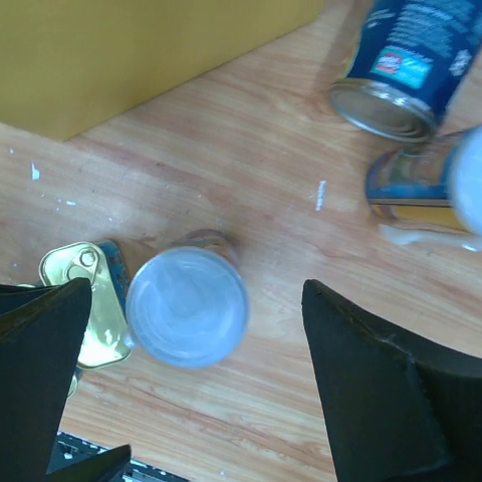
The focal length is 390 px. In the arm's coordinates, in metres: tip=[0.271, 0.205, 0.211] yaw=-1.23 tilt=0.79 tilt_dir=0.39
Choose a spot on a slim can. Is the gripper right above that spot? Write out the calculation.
Slim can: at (185, 307)
Where the gripper would land: (204, 268)
Error right in the picture ≈ -0.011 m
Error up in the picture ≈ -0.021 m
Picture right, in the arm's axes = (cos(yaw), sin(yaw)) = (cos(-1.23), sin(-1.23)) = (0.334, -0.942)
Picture up, in the arm's axes = (-sin(yaw), cos(yaw)) = (0.942, 0.334)
Move = error right × picture right + error up × picture up = -0.011 × (0.334, -0.942) + (-0.021) × (0.942, 0.334) = (-0.023, 0.003) m
New position = tip + move = (0.271, 0.205) + (-0.023, 0.003) = (0.248, 0.208) m
Length of the move = √((-0.023)² + 0.003²) = 0.023 m
Lined up (within 0.02 m)? 0.023 ≥ 0.02, so no
